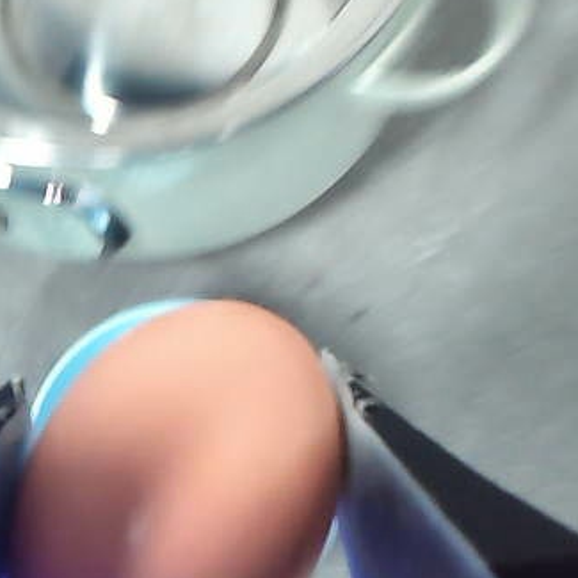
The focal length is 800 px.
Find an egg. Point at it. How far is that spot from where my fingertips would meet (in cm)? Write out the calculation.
Where the fingertips would meet: at (178, 397), depth ≈ 13.4 cm
Egg: at (184, 472), depth ≈ 10.2 cm
Ahead = object depth - fingertip depth = 10.2 - 13.4 = -3.2 cm
Right of the fingertips ≈ 0.1 cm
Down from the fingertips ≈ 0.3 cm
Total distance = √(ahead² + right² + down²) = √((-3.2)² + 0.1² + 0.3²) = 3.2 cm
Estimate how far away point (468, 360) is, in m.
0.35
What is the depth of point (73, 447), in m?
0.11
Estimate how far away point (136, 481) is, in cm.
10.2
